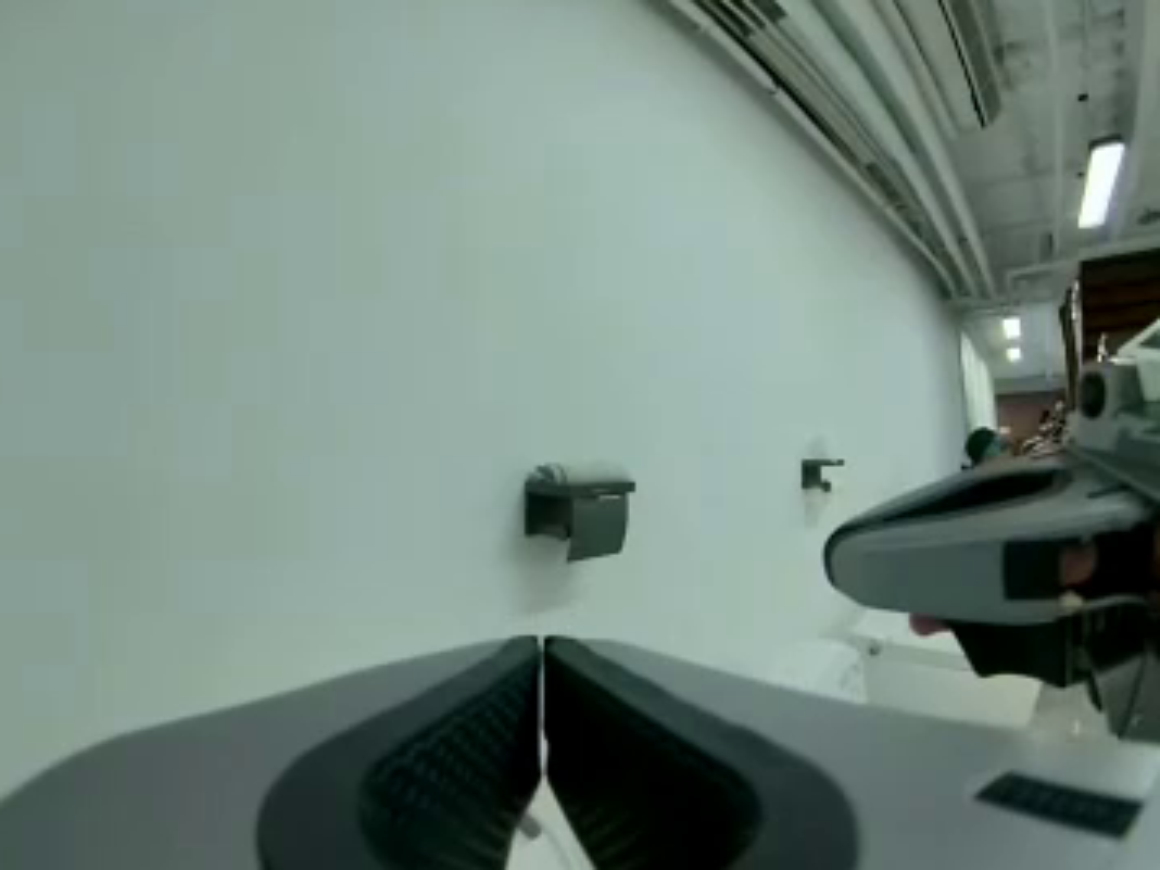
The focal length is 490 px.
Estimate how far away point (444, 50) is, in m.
0.815
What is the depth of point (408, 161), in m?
0.761
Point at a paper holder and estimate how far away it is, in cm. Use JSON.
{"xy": [581, 509], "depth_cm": 78.4}
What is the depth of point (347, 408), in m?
0.680
